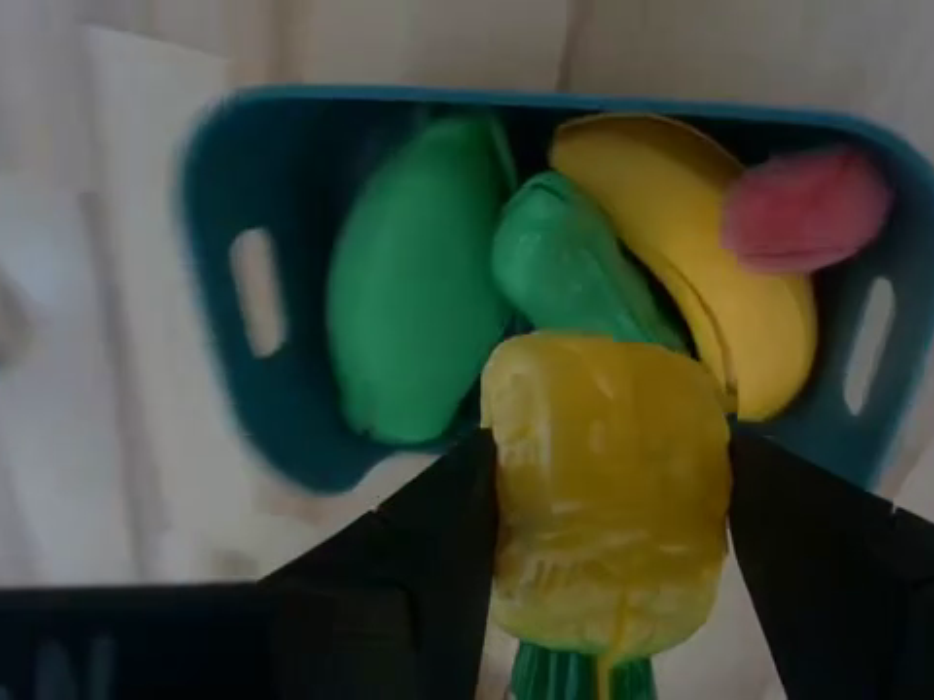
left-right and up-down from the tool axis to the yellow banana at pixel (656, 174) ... right: 1.3 centimetres and up: 4.6 centimetres
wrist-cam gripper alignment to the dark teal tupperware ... left: 7.8 centimetres and up: 4.9 centimetres
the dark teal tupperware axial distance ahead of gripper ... 4.9 centimetres
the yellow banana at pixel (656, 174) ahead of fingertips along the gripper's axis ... 5.1 centimetres
